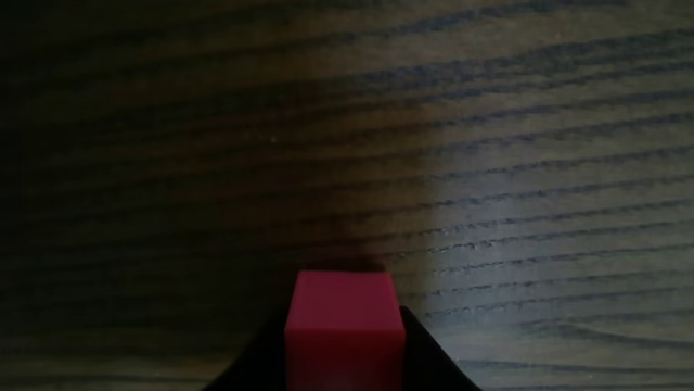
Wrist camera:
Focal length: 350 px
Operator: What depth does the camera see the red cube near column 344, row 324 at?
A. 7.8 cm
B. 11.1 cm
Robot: A
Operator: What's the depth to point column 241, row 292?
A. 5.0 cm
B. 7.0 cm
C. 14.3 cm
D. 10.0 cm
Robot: D
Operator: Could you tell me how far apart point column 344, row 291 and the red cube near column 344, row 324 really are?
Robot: 1.3 cm.
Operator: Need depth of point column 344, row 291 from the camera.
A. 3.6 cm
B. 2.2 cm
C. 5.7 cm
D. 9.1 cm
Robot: D
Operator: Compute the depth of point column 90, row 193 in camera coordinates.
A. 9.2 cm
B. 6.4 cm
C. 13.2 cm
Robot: A
